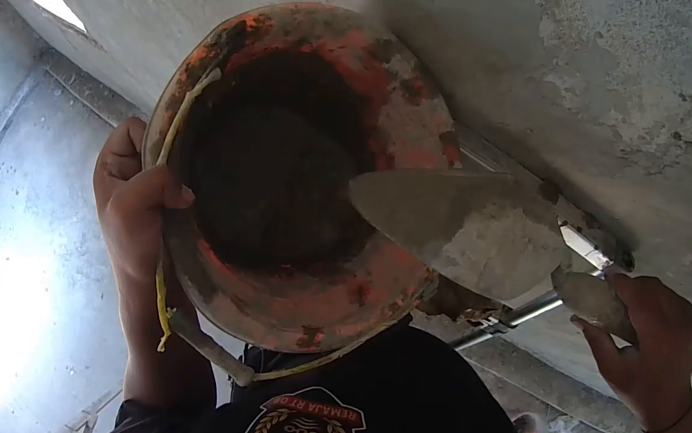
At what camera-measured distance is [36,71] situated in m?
1.976

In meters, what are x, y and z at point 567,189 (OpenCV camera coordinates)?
(0.255, -0.030, 0.375)

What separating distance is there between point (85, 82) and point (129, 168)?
2.607m

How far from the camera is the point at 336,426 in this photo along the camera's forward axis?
0.763 ft

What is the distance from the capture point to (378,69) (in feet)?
1.118

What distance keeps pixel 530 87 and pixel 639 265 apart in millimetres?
308

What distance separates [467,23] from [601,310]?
24.8cm

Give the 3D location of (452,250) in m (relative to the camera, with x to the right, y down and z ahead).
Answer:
(0.071, 0.023, 0.243)

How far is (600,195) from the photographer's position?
1.116 ft

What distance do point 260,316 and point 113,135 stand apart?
17.7 cm

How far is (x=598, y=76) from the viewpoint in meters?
0.215

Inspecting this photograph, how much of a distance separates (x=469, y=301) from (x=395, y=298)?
0.312m

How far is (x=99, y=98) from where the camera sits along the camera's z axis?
2107 millimetres

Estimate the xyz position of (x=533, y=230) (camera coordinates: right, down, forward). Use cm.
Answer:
(12.9, 1.0, 23.4)

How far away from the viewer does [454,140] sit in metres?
0.361

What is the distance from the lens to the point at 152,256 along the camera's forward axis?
8.42 inches

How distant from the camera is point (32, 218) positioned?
6.469 feet
